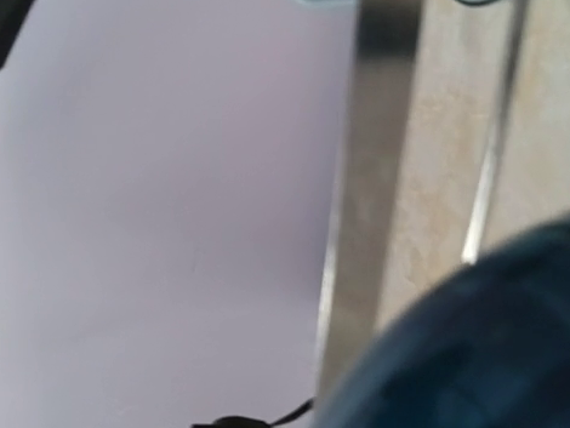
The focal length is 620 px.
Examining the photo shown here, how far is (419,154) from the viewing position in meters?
0.39

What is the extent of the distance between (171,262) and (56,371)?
0.576ft

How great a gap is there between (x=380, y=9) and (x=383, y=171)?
0.03 metres

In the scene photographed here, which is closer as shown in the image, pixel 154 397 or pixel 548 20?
pixel 548 20

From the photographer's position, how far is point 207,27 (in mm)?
540

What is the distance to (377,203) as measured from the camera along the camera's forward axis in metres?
0.13

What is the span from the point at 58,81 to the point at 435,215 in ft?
1.18

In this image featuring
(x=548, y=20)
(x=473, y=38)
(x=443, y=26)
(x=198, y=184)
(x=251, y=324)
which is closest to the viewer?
(x=548, y=20)

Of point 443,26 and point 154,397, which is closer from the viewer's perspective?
point 443,26

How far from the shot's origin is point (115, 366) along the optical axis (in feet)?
2.08

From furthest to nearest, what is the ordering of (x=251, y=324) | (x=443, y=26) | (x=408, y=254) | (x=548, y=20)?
(x=251, y=324) → (x=408, y=254) → (x=443, y=26) → (x=548, y=20)

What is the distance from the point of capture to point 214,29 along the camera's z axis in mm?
541

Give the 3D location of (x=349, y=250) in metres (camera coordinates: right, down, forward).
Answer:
(0.014, 0.008, 0.132)

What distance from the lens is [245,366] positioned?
66.1 centimetres

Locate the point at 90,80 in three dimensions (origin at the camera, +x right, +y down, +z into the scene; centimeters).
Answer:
(-17.5, -11.9, 53.7)

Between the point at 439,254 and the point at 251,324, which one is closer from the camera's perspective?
the point at 439,254

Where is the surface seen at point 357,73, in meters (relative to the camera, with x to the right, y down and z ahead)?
(0.013, -0.026, 0.112)

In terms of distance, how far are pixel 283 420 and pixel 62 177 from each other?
297 millimetres

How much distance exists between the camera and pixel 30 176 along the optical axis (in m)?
0.55

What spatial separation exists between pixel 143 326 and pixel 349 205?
0.53 metres

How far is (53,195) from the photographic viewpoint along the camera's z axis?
1.849ft

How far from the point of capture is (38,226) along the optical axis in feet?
1.87

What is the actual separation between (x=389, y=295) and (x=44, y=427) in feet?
1.43
